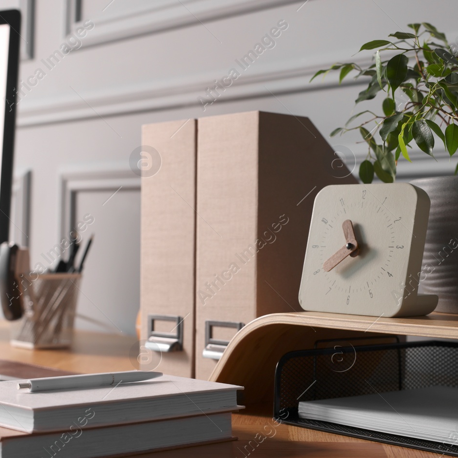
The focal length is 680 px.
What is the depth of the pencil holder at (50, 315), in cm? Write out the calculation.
Opposite edges: (46, 273), (46, 348)
Actual size across the view ≈ 13.8 cm
Size in pixels = 348 − 273 = 75 px
Depth = focal length × actual size / size in pixels = 680 × 13.8 / 75 = 125.1 cm
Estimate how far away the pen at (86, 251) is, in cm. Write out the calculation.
Opposite edges: (92, 234), (78, 272)
Actual size across the view ≈ 8.0 cm
Size in pixels = √((92 − 78)² + (272 − 234)²) = 40 px
Depth = focal length × actual size / size in pixels = 680 × 8.0 / 40 = 136.0 cm
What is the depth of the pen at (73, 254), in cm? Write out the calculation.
Opposite edges: (76, 233), (70, 272)
Actual size across the view ≈ 7.8 cm
Size in pixels = √((76 − 70)² + (272 − 233)²) = 39 px
Depth = focal length × actual size / size in pixels = 680 × 7.8 / 39 = 136.0 cm
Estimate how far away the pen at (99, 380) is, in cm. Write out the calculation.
Opposite edges: (18, 386), (162, 374)
Actual size across the view ≈ 12.4 cm
Size in pixels = √((162 − 18)² + (386 − 374)²) = 144 px
Depth = focal length × actual size / size in pixels = 680 × 12.4 / 144 = 58.6 cm
